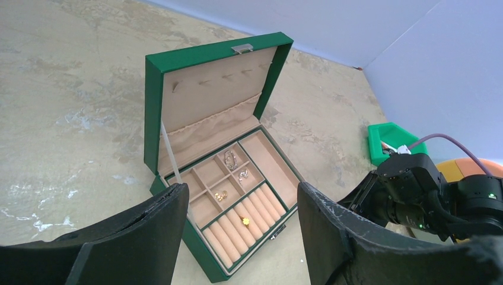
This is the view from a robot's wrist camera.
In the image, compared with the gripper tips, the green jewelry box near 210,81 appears higher.
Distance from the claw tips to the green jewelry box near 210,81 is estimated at 22.0 cm.
